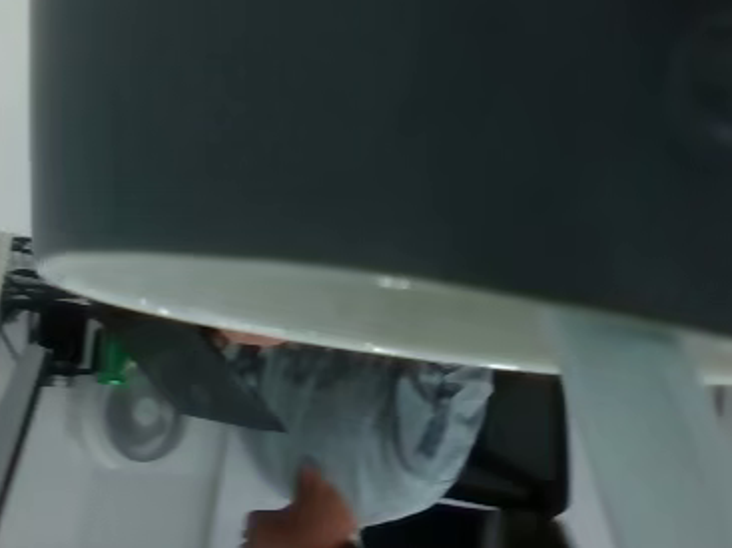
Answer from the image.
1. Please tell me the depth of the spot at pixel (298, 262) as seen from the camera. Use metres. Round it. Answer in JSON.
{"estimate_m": 0.10}
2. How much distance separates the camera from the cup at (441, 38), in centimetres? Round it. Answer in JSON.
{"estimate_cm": 10}
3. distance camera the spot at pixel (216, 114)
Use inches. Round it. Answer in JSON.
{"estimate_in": 4}
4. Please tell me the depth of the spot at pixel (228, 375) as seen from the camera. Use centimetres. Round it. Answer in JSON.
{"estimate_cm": 194}
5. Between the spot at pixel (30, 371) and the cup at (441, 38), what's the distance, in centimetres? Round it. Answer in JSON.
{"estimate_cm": 203}
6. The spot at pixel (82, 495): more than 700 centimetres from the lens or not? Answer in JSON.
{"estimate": false}
